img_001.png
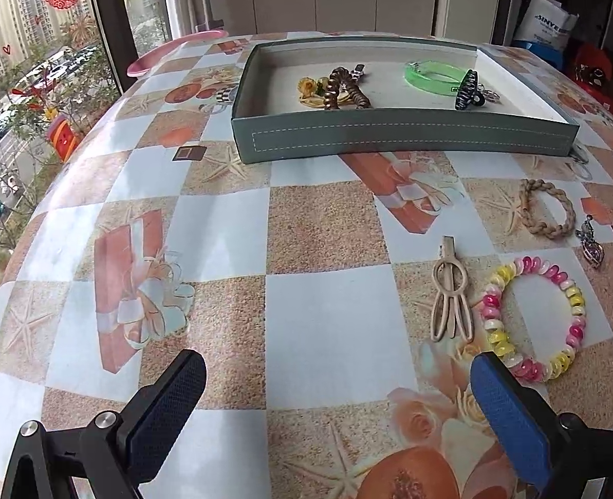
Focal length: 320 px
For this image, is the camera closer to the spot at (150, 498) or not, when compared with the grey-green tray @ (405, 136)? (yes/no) Yes
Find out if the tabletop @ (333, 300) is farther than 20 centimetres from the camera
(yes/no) No
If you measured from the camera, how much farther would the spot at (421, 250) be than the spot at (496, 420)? Approx. 8.4 centimetres
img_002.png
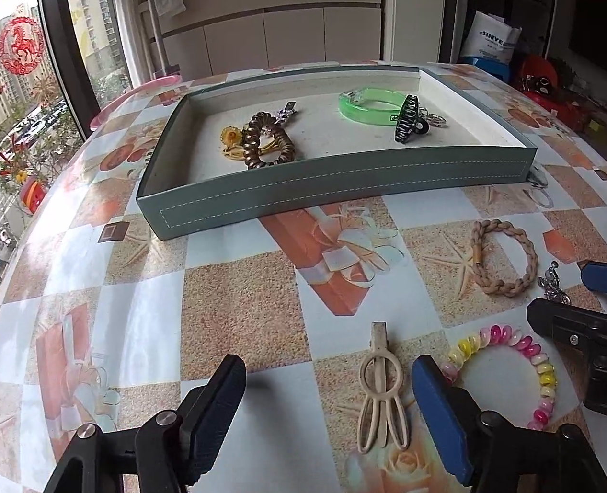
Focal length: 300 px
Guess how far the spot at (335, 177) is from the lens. Approx. 17.1 centimetres
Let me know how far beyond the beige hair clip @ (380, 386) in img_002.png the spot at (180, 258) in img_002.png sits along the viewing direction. Approx. 6.1 centimetres
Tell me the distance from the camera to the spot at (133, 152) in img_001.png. Approx. 23.7 centimetres
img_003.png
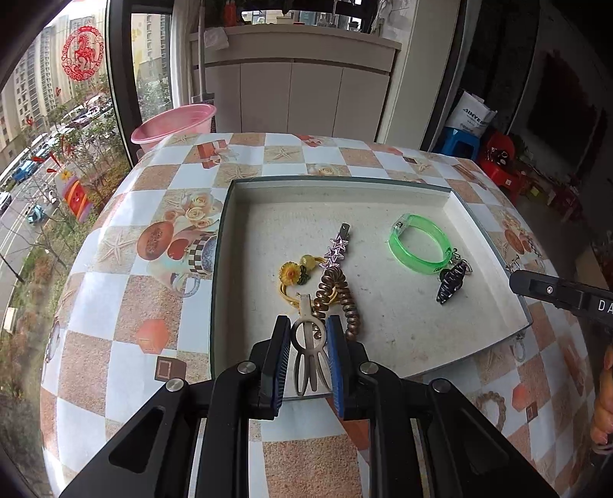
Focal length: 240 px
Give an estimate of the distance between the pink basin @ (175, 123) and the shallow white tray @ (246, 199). Approx. 102.3 centimetres
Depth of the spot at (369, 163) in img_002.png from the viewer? Approx. 16.7 centimetres
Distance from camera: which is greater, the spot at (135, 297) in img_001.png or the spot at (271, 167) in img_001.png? The spot at (271, 167) in img_001.png
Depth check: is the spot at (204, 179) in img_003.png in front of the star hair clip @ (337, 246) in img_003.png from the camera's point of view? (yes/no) No
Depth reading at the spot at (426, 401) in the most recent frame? Approx. 6.0 centimetres
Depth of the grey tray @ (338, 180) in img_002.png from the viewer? Approx. 17.3 centimetres
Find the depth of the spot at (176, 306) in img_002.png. Approx. 14.6 centimetres
